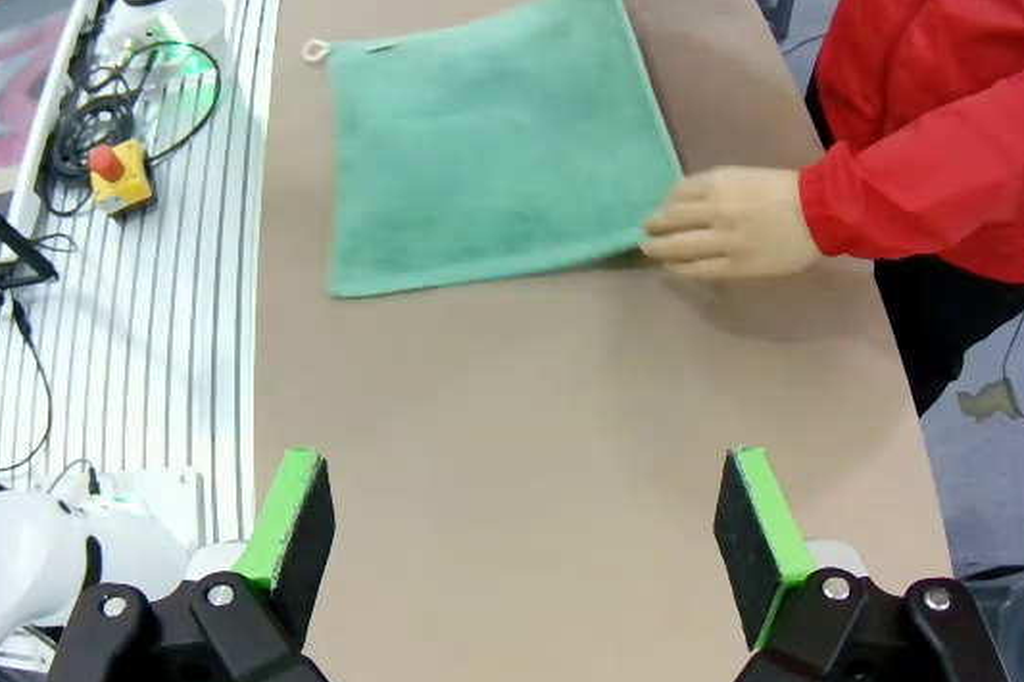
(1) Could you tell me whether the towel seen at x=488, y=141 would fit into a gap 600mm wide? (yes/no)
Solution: Yes
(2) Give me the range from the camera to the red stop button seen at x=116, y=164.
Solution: 789mm
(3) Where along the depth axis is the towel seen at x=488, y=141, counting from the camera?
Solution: 705mm
